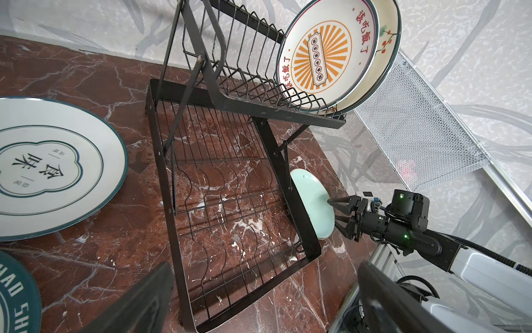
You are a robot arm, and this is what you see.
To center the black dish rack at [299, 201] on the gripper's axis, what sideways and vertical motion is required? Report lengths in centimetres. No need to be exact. right by 8 centimetres, then down by 19 centimetres
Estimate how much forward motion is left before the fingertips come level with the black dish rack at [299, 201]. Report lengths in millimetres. about 304 millimetres
